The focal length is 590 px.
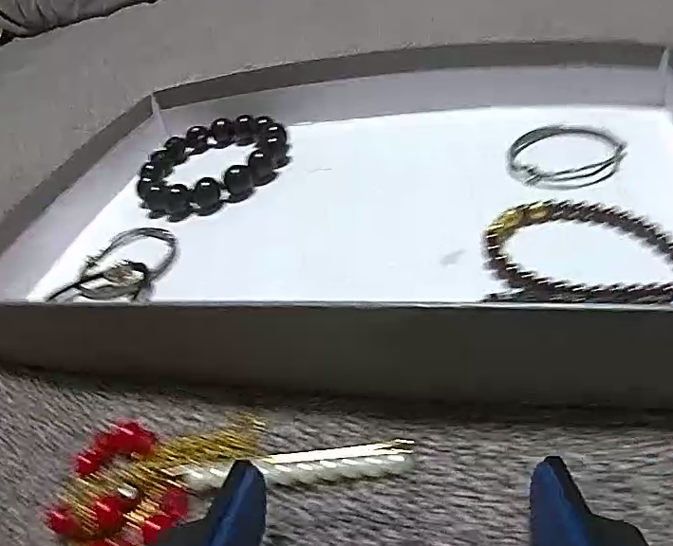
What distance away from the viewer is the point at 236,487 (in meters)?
0.11

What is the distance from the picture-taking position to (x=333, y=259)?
0.21 meters

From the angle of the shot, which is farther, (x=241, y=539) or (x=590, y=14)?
(x=590, y=14)

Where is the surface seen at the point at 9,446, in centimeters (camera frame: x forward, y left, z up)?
(17.3, 11.5, -5.6)

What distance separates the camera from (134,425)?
0.16 metres

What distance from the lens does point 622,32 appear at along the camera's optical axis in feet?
1.16

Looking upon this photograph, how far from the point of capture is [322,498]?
0.448 feet

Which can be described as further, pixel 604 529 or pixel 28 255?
pixel 28 255

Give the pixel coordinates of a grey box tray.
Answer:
(381,362)

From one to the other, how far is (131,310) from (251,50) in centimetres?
38.3

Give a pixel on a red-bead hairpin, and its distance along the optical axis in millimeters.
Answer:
(120, 500), 138 millimeters

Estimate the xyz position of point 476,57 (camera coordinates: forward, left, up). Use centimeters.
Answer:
(27.2, -6.7, 10.9)

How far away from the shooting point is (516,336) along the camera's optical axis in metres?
0.13

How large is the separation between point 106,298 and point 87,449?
0.267 feet

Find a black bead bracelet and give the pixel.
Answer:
(214, 165)

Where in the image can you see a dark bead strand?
(588, 264)

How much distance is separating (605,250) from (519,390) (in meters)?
0.07

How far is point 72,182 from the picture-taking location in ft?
0.92

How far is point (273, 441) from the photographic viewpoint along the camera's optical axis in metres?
0.15

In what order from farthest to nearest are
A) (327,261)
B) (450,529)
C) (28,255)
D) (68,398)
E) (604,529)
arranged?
(28,255) > (327,261) > (68,398) > (450,529) > (604,529)

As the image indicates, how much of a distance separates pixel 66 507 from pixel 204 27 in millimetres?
581
